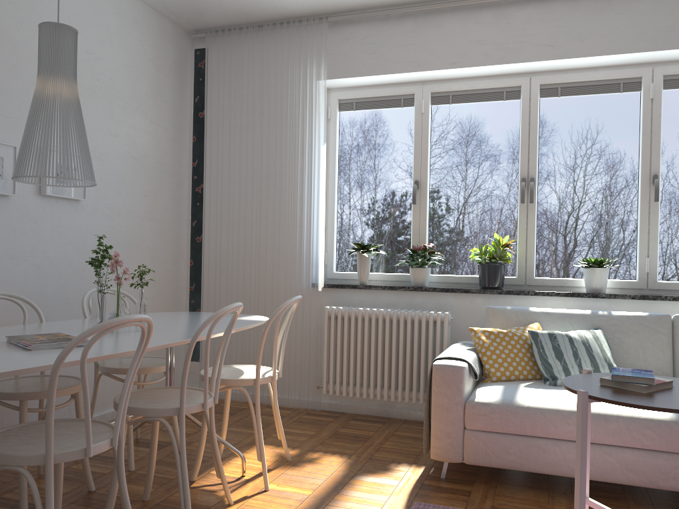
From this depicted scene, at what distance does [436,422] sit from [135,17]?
3.37m

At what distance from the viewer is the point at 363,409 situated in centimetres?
425

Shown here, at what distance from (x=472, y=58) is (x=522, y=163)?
0.80 m

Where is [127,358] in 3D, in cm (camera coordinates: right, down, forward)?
(-122, 60, 341)

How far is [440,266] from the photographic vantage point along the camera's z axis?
437 cm

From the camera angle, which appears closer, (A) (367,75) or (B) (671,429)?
(B) (671,429)

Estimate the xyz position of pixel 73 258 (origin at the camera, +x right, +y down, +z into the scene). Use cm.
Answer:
(-164, 3, 365)

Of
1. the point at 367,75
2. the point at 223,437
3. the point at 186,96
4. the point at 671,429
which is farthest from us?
the point at 186,96

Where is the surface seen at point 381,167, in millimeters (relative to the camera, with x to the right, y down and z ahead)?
(323, -659, 4531)

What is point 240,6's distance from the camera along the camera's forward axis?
4.27 metres

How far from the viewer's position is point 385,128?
178 inches

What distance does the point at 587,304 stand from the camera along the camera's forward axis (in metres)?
3.79

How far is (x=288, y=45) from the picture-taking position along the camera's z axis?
14.6 feet

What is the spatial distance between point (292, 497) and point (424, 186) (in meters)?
2.47

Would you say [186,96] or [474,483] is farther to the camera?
[186,96]

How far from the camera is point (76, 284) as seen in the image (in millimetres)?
3672

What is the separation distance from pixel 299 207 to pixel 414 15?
1578 millimetres

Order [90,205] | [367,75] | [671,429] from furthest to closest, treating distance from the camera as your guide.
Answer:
[367,75] → [90,205] → [671,429]

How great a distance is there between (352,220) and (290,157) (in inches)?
26.8

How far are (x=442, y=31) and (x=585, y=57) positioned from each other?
96cm

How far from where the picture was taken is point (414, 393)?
3924mm

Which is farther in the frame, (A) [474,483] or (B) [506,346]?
(B) [506,346]

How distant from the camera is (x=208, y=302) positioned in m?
4.62
